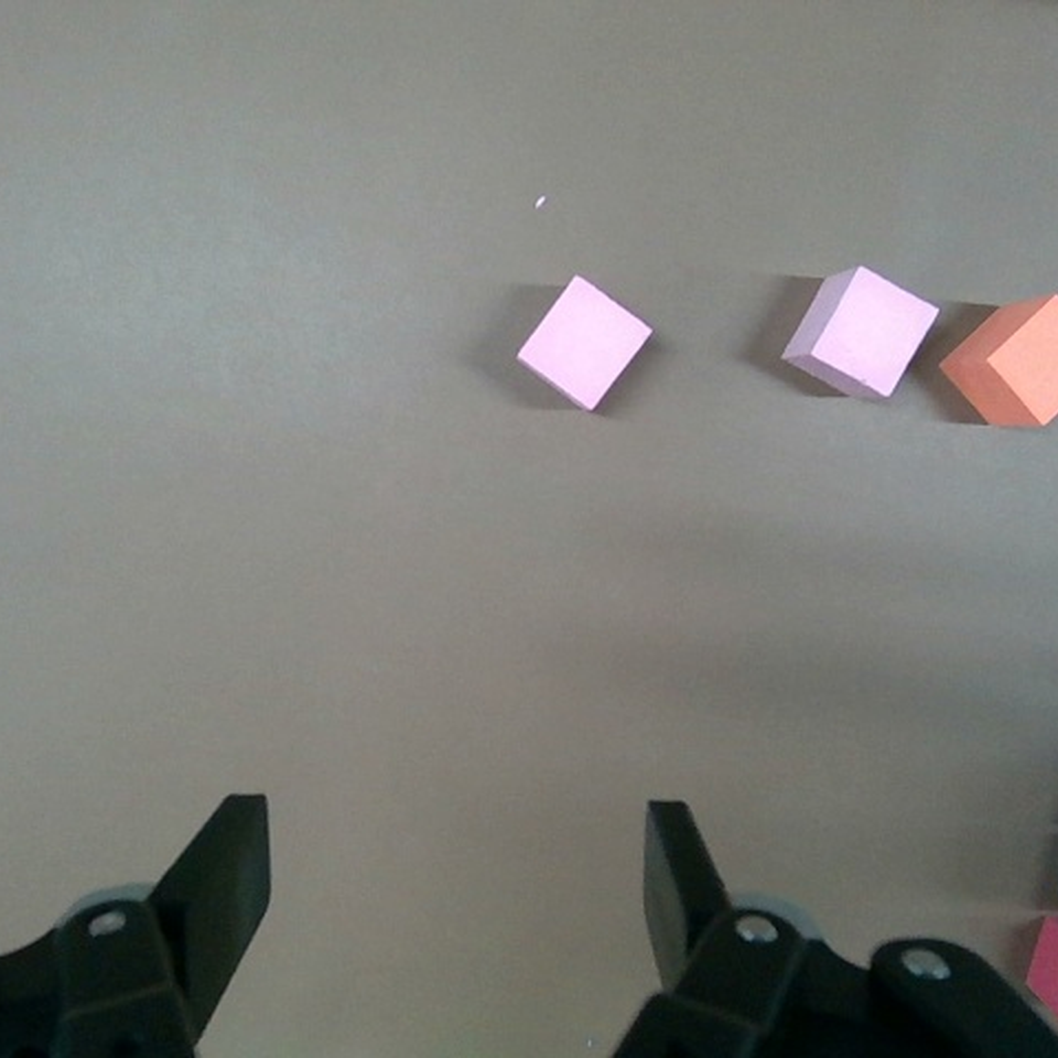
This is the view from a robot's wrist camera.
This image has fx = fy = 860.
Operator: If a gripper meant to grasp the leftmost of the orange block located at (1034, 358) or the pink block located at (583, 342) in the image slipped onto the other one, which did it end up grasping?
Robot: the orange block
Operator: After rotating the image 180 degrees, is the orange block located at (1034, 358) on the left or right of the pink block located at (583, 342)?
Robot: left
